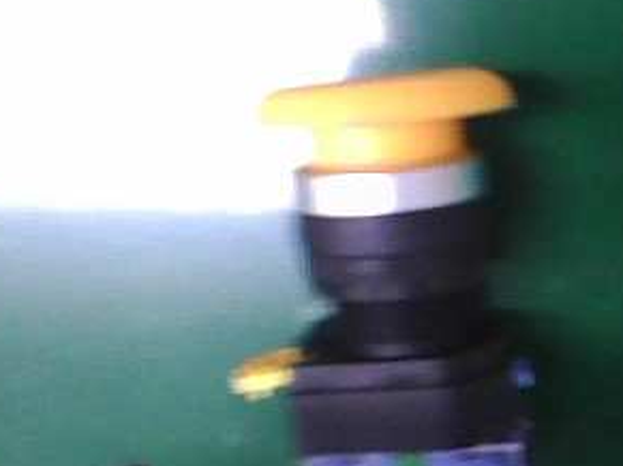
1. Could you estimate how far point 26,447 is from the camera?
18.7 centimetres
2. Could you estimate how far point 61,67 is from the camera?
17.9 centimetres
3. Could you estimate how far point 463,129 is from the camera?
16.5 centimetres
4. Could you estimate how far point 228,114 is from the camera?
17.6 centimetres
5. Could you estimate how far point 452,387 is from the camera?
15.5 centimetres
